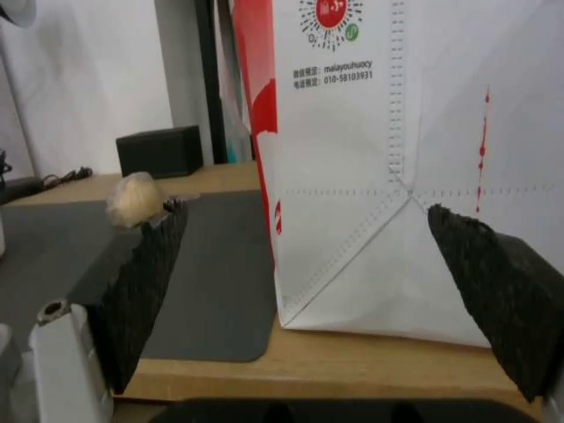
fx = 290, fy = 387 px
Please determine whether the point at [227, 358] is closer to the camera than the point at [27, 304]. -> Yes.
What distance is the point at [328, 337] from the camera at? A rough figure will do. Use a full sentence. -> The distance between the lens and the point at [328, 337] is 0.24 meters.
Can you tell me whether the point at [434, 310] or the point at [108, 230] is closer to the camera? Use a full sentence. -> Looking at the point at [434, 310] and the point at [108, 230], what sits nearer the lens is the point at [434, 310].
